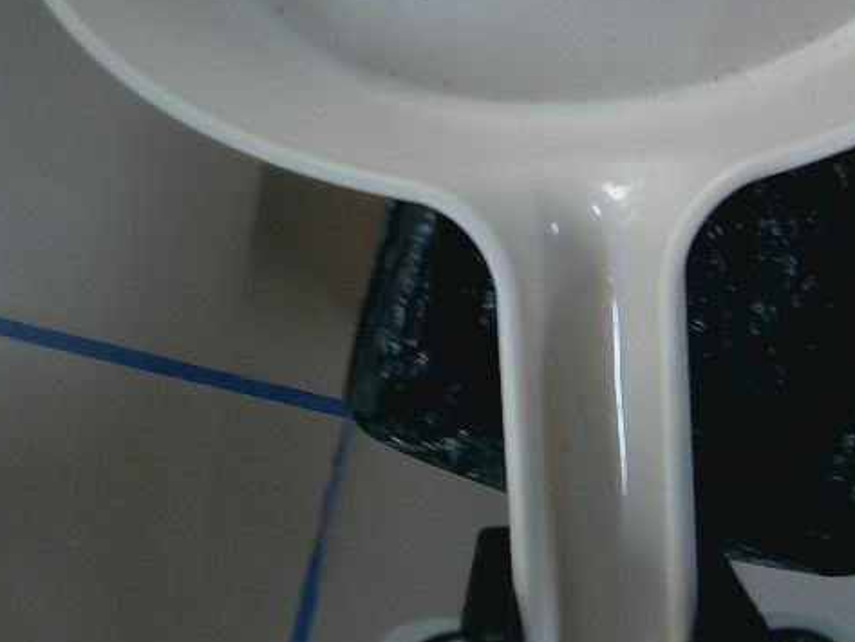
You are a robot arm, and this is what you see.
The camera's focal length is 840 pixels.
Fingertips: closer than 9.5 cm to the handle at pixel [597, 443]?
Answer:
yes
